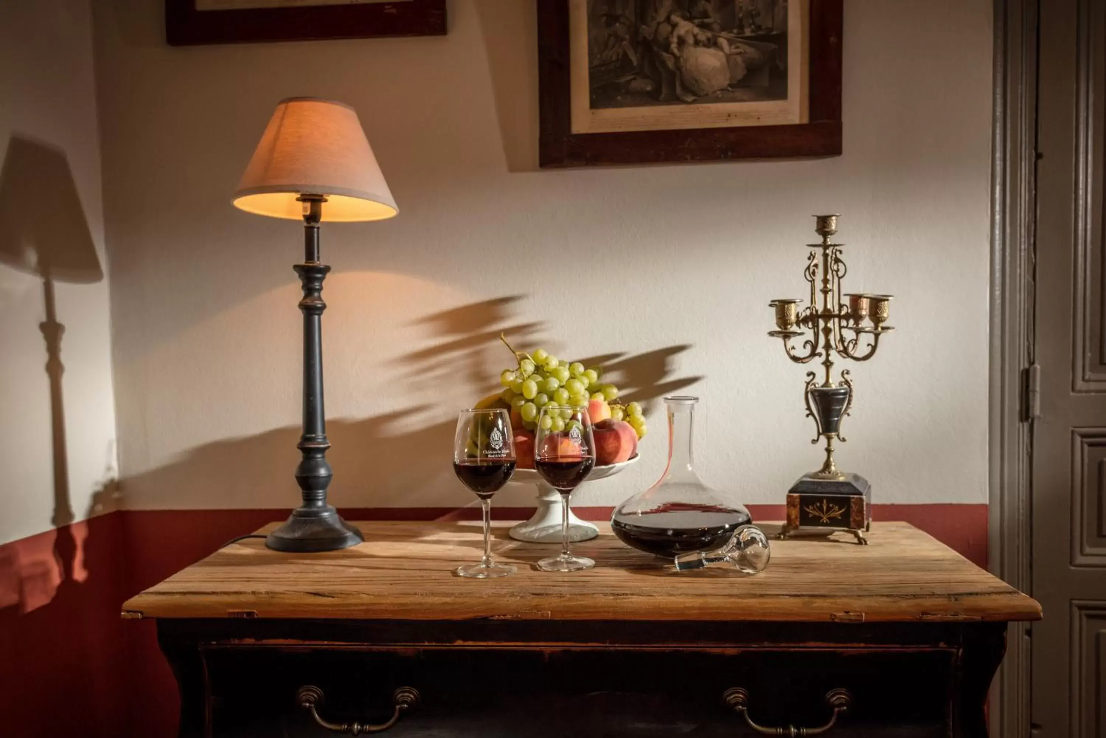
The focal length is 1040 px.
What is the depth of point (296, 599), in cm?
118.7
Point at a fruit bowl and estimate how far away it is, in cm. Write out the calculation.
Location: (552, 507)
Edge pixels: (511, 537), (638, 457)
Apparent size = sqrt((638 - 511)^2 + (537 - 457)^2) = 150 px
Actual size: about 20.5 cm
Depth = focal length * actual size / apparent size = 1040 * 20.5 / 150 = 142.1 cm
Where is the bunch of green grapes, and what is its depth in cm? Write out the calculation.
Location: (550, 384)
Edge pixels: (499, 382), (617, 387)
Apparent size = sqrt((617 - 499)^2 + (387 - 382)^2) = 118 px
Actual size: about 16.5 cm
Depth = focal length * actual size / apparent size = 1040 * 16.5 / 118 = 145.4 cm
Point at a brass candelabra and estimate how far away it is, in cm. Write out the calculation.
Location: (828, 396)
Edge pixels: (828, 524), (831, 215)
Apparent size = sqrt((831 - 828)^2 + (524 - 215)^2) = 309 px
Actual size: about 42.7 cm
Depth = focal length * actual size / apparent size = 1040 * 42.7 / 309 = 143.7 cm
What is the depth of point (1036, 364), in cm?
155.7
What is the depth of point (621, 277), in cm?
159.0
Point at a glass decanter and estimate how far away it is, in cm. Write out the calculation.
Location: (678, 500)
Edge pixels: (674, 555), (688, 397)
Apparent size = sqrt((688 - 674)^2 + (555 - 397)^2) = 159 px
Actual size: about 20.0 cm
Depth = focal length * actual size / apparent size = 1040 * 20.0 / 159 = 130.8 cm
